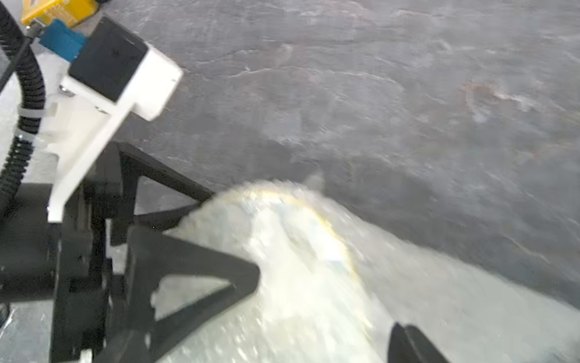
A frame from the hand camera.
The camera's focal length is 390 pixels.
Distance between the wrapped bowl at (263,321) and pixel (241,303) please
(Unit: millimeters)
14
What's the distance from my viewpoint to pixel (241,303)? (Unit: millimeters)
205
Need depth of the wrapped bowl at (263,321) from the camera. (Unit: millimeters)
200
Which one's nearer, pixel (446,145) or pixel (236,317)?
pixel (236,317)
